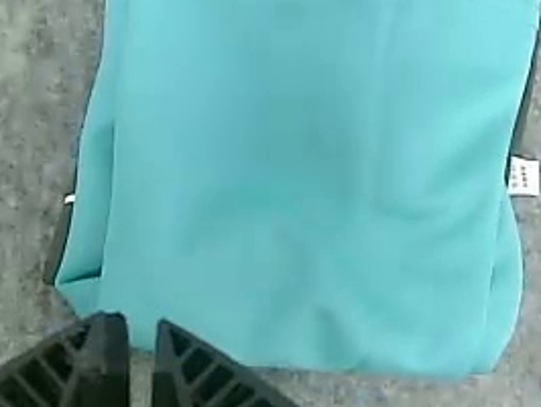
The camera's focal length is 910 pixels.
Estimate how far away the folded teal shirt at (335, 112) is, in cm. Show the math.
Physical span ≈ 14.1 cm
Opposite edges: (98, 72), (509, 142)
Span in pixels = √((509 − 98)² + (142 − 72)²) = 417 px
Depth = focal length × physical span / span in pixels = 910 × 14.1 / 417 = 30.8 cm
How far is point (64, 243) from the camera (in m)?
0.31
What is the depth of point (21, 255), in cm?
30.6
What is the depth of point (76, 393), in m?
0.12
